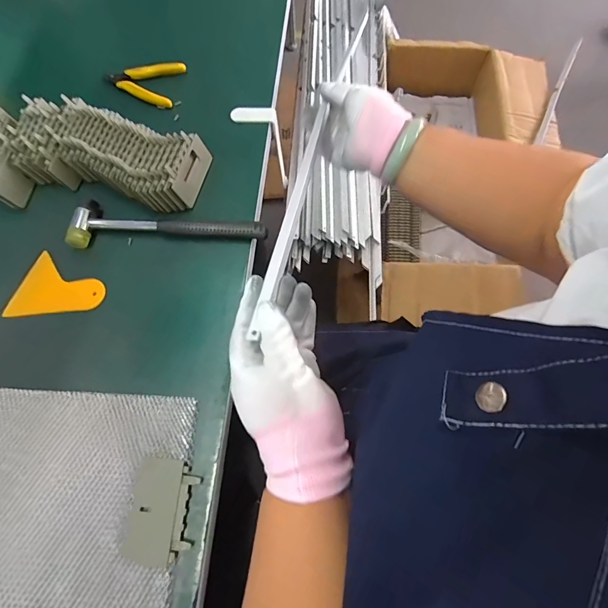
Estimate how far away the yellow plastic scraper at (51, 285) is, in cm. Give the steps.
Opposite edges: (11, 296), (105, 296)
Real size across the line of sight ≈ 11.1 cm
Apparent size = 105 − 11 = 94 px
Focal length ≈ 360 px
Distance from the camera = focal length × real size / apparent size = 360 × 11.1 / 94 = 42.5 cm
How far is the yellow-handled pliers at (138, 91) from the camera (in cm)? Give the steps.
Opposite edges: (110, 74), (181, 74)
Real size across the line of sight ≈ 10.7 cm
Apparent size = 181 − 110 = 71 px
Distance from the camera = focal length × real size / apparent size = 360 × 10.7 / 71 = 54.3 cm
